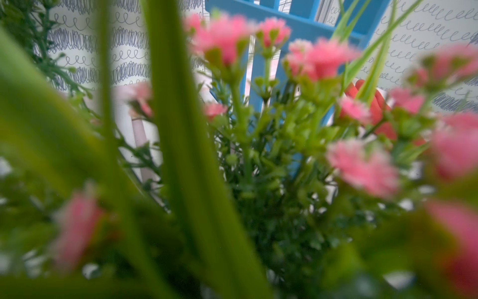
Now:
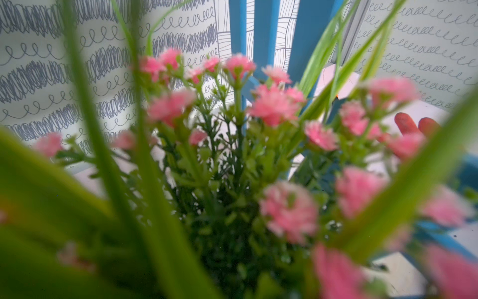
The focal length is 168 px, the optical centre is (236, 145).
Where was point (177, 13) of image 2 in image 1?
out of view
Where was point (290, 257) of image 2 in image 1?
on the gripper
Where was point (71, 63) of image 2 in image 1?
out of view
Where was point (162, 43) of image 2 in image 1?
out of view
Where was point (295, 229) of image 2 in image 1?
moved
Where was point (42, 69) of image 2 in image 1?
out of view
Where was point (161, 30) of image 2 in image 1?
out of view
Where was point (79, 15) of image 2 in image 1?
out of view
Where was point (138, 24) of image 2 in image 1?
out of view
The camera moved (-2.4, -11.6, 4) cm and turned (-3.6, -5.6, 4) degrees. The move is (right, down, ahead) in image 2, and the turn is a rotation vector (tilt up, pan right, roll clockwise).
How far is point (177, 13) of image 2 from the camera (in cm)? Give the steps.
Match in image 1: out of view, so can't triangulate
Depth by eye ≈ 24.5 cm
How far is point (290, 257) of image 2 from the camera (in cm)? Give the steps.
Match in image 1: it moves with the camera, so can't triangulate
Depth by eye ≈ 6.2 cm
